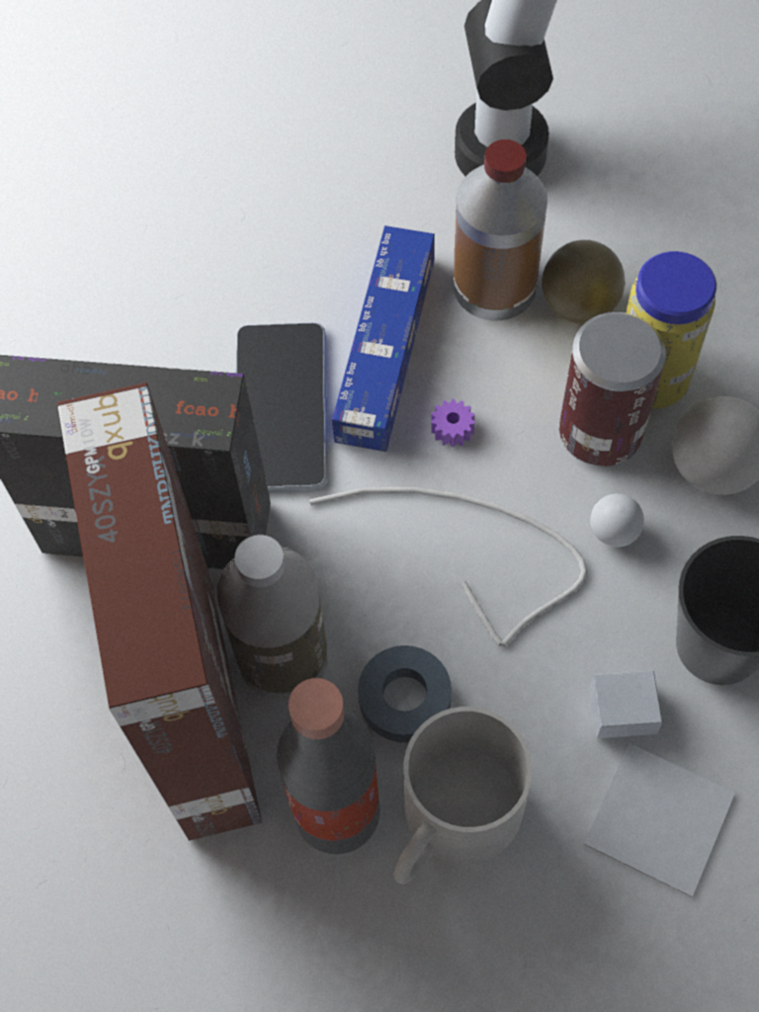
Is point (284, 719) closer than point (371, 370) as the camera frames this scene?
Yes

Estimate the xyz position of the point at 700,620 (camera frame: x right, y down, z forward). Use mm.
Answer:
(235, 84, 1052)

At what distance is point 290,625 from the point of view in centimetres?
92.6

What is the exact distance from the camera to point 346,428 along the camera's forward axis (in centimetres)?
110.5

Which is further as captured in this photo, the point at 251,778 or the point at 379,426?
the point at 379,426

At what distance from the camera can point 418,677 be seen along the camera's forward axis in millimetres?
1032

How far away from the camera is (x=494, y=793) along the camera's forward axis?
0.998 metres

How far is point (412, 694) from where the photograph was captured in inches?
40.79

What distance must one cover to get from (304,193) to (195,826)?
0.563 metres

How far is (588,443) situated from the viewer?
1084mm

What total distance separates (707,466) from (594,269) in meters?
0.186

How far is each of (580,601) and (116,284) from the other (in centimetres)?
47.2

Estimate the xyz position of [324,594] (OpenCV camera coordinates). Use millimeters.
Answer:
(-41, 66, 1073)

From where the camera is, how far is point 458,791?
0.999 meters

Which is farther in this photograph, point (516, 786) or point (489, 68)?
point (489, 68)

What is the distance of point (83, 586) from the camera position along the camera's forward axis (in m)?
1.081

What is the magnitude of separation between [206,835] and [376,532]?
0.260 m
